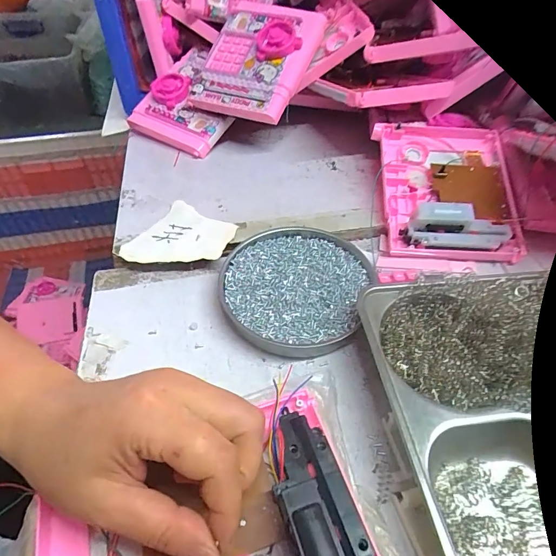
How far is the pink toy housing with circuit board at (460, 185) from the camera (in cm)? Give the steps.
Opposite edges: (382, 197), (514, 197)
Physical span ≈ 14.0 cm
Apparent span = 514 - 382 = 132 px
Focal length ≈ 390 px
Depth = focal length * physical span / apparent span = 390 * 14.0 / 132 = 41.4 cm
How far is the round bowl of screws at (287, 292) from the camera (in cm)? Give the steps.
Opposite edges: (217, 283), (376, 282)
Physical span ≈ 14.3 cm
Apparent span = sqrt((376 - 217)^2 + (283 - 282)^2) = 159 px
Depth = focal length * physical span / apparent span = 390 * 14.3 / 159 = 35.1 cm
